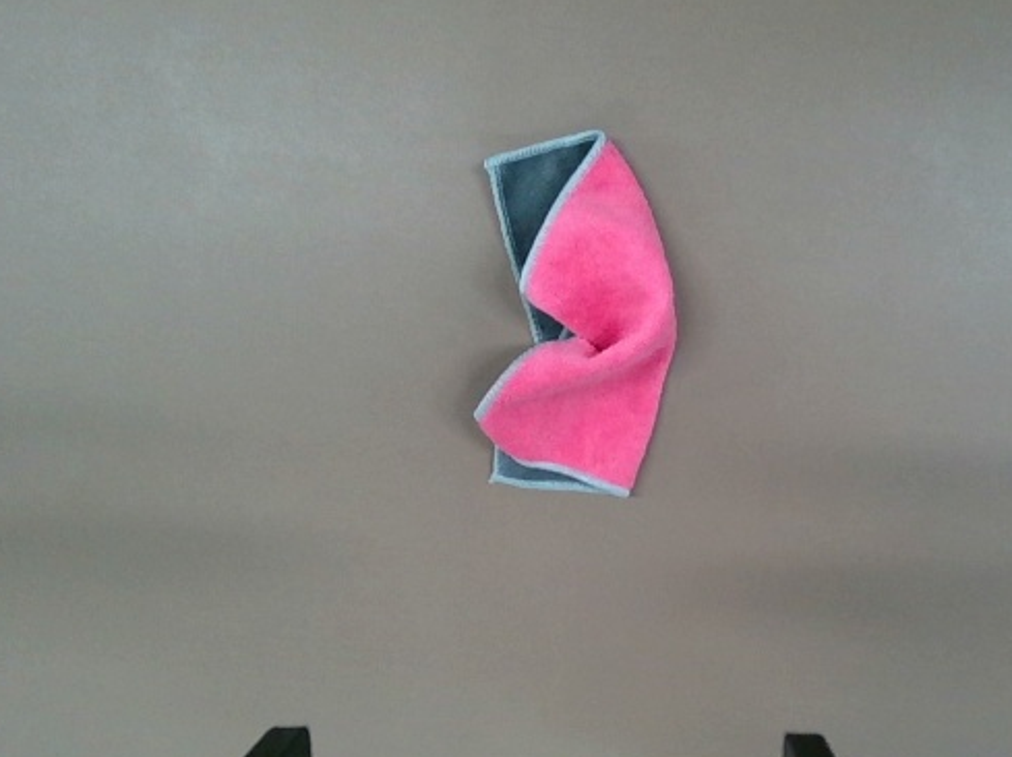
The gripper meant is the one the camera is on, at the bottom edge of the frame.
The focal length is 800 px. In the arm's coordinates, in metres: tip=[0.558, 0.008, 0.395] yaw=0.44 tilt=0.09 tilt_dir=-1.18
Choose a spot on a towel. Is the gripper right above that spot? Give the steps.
Towel: pixel (568, 414)
Spot straight below the gripper: (587, 428)
Gap right in the image ≈ -0.013 m
Gap up in the image ≈ 0.010 m
Image right, in the arm's axes = (cos(yaw), sin(yaw)) = (cos(0.44), sin(0.44)) = (0.905, 0.426)
Image up, in the arm's axes = (-sin(yaw), cos(yaw)) = (-0.426, 0.905)
Move = gap right × image right + gap up × image up = -0.013 × (0.905, 0.426) + 0.010 × (-0.426, 0.905) = (-0.016, 0.004) m
New position = tip + move = (0.558, 0.008) + (-0.016, 0.004) = (0.542, 0.012) m
Distance to move = √((-0.016)² + 0.004²) = 0.016 m
Lined up (within 0.02 m)? 0.016 < 0.02, so yes
